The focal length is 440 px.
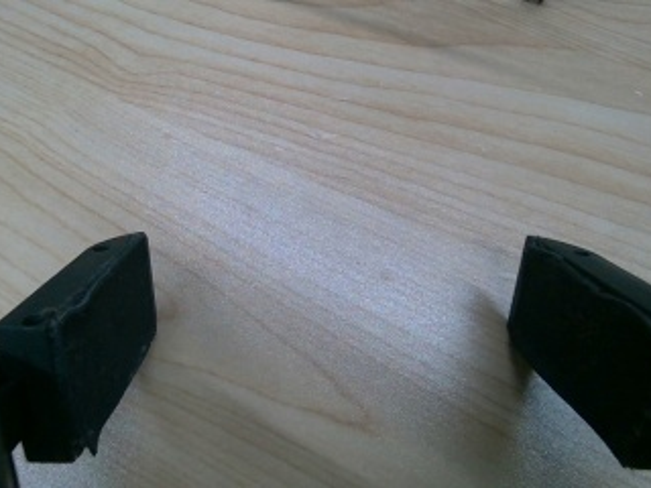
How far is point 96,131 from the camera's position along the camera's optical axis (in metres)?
0.122

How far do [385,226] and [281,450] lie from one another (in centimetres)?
5.8

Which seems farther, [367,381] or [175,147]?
[175,147]

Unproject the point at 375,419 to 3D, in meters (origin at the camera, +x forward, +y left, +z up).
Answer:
(0.093, -0.010, -0.037)

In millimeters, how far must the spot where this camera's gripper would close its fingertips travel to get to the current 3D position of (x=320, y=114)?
47

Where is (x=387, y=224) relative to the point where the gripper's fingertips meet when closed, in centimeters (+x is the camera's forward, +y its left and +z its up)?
(0.1, -1.5, 1.1)

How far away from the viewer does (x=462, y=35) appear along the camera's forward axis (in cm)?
14.8

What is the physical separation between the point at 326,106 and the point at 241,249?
52mm

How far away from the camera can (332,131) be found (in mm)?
127

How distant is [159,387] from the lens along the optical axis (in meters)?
0.093

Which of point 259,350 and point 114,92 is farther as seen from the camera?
point 114,92

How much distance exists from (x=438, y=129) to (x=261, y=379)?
0.085 metres

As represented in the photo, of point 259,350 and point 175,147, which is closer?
point 259,350

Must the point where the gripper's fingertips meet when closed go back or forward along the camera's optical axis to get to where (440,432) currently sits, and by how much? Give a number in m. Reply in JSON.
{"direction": "back", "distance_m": 0.020}

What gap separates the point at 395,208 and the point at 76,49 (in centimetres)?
11.4

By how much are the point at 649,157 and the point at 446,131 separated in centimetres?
5.6

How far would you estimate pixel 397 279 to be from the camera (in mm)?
107

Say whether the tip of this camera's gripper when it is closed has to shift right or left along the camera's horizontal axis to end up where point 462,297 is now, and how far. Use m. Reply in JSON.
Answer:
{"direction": "right", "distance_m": 0.031}

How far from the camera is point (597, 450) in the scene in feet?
0.306

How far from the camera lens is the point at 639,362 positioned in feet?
0.209

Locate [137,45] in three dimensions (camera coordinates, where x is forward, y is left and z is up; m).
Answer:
(0.138, 0.061, 0.064)

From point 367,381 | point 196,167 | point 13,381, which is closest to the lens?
point 13,381

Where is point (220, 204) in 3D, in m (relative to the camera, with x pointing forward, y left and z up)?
(0.114, 0.027, 0.010)

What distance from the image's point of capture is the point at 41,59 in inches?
5.26

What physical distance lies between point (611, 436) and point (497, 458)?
1.11 inches

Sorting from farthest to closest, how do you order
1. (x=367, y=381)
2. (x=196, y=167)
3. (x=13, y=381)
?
(x=196, y=167)
(x=367, y=381)
(x=13, y=381)

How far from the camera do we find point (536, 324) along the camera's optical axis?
0.279ft
